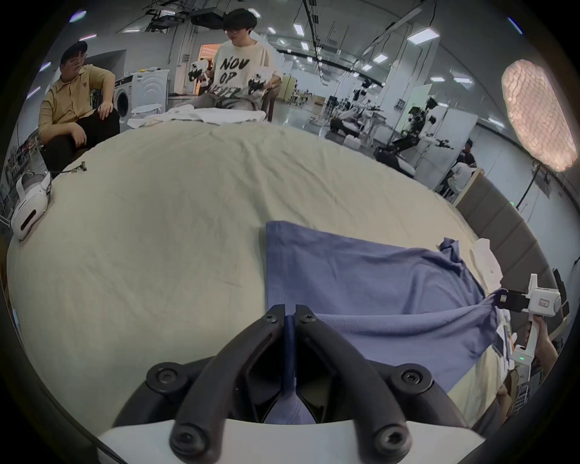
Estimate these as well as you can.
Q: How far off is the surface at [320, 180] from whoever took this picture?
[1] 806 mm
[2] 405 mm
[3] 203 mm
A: 2
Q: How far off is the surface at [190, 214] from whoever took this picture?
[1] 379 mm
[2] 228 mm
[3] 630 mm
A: 2
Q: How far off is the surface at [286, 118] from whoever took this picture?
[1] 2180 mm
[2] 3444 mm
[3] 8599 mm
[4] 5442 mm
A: 2
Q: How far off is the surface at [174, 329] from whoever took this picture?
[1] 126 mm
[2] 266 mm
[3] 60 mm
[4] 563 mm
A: 1
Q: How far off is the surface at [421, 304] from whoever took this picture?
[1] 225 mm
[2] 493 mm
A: 1
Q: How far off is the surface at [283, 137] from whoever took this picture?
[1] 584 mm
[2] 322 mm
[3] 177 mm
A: 1
